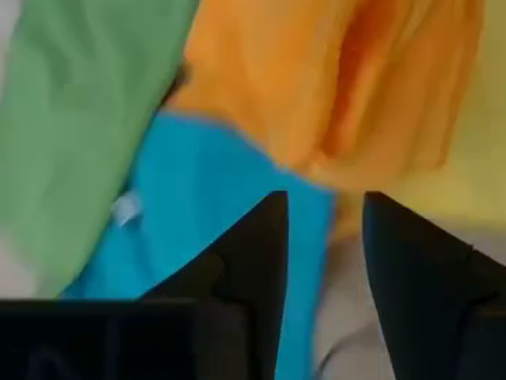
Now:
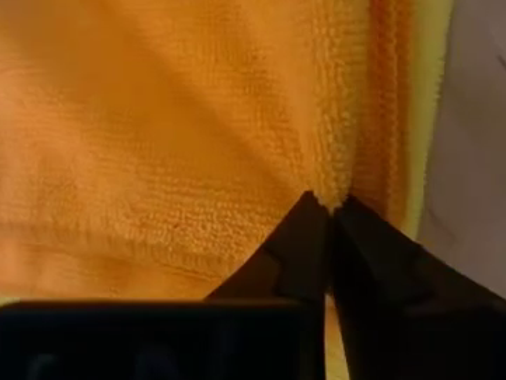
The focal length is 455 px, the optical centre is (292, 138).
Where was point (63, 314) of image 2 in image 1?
on the gripper
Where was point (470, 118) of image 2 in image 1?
out of view
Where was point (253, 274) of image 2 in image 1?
on the gripper
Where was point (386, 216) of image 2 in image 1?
on the gripper
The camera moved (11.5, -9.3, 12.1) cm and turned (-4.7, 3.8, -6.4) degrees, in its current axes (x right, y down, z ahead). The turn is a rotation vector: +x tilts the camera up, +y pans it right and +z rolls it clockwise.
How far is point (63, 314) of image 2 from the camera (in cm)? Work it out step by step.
Match in image 1: it moves with the camera, so can't triangulate
Estimated depth: about 3.4 cm
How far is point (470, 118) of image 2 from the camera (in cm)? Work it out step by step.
Match in image 1: out of view, so can't triangulate
Estimated depth: about 11.2 cm
